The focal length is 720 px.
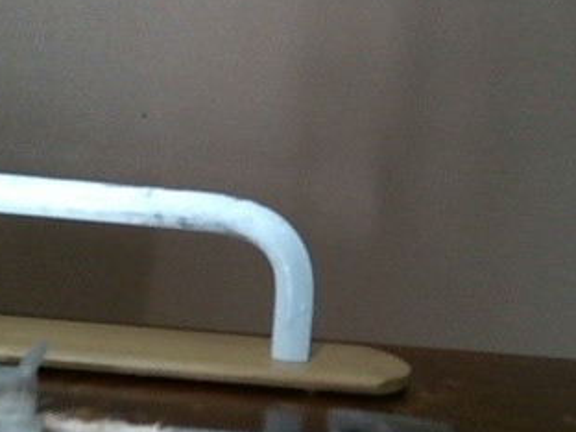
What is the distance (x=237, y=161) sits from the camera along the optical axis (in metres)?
0.27

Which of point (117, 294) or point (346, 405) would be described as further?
point (117, 294)

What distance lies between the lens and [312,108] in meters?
0.27

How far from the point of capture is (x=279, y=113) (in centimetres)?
27.2

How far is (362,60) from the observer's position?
27.1cm

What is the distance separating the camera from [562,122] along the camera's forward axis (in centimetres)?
27.5

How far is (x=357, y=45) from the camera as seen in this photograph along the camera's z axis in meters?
0.27

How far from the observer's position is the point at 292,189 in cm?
27.5

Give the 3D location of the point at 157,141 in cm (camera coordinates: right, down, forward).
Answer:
(-4.9, -2.8, 27.2)

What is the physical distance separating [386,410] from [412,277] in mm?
162

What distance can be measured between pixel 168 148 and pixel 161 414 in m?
0.17

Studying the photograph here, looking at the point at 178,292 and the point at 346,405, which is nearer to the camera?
the point at 346,405

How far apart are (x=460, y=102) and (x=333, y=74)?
0.160 ft

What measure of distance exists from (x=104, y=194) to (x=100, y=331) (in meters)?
0.03

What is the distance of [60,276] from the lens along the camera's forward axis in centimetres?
27.6

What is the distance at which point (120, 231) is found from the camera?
27.5 cm

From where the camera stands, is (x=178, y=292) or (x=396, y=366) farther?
(x=178, y=292)

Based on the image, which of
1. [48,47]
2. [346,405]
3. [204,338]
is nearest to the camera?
[346,405]

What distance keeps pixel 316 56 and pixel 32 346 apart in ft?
0.57

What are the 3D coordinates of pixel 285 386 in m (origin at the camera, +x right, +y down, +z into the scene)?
(-0.001, 0.031, 0.127)

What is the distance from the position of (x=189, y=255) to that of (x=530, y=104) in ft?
0.46

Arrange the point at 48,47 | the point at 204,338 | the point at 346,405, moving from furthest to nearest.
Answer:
the point at 48,47, the point at 204,338, the point at 346,405

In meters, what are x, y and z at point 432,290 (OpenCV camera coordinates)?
(0.057, 0.030, 0.282)
